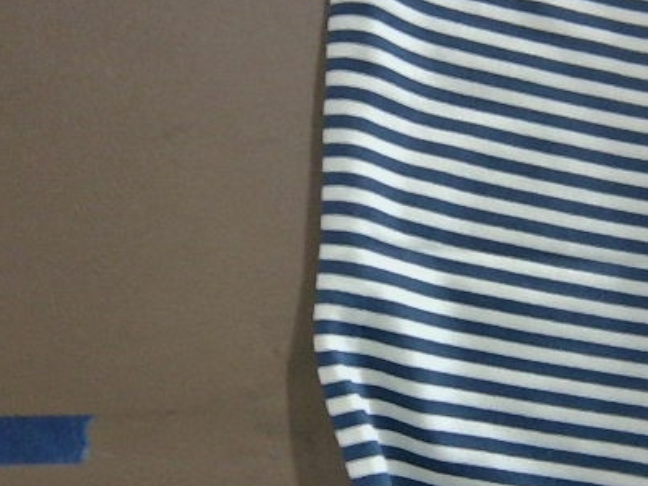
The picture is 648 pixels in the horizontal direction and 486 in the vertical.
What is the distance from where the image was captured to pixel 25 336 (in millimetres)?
163

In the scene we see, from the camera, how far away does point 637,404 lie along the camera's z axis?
174 millimetres

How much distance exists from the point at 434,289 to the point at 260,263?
4.0 cm

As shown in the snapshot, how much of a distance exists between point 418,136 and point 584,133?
1.57 inches

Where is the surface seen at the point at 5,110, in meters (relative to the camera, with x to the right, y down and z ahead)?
(-0.069, -0.029, 0.164)

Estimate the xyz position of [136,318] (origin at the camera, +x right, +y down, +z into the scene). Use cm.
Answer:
(-4.1, 1.6, 16.5)

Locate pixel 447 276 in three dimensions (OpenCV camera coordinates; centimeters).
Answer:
(2.8, 0.8, 17.2)

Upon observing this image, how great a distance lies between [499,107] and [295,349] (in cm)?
7.3

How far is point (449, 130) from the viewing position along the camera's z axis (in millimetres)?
174

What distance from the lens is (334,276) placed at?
0.551 feet

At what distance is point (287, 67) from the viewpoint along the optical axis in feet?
0.559

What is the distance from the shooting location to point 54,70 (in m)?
0.166

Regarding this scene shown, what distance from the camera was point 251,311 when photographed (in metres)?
0.167

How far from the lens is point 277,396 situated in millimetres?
167

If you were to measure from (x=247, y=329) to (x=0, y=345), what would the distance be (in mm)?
52

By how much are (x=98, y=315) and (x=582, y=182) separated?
0.114 m

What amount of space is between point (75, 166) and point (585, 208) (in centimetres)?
11.6

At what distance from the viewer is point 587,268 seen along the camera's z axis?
174 mm
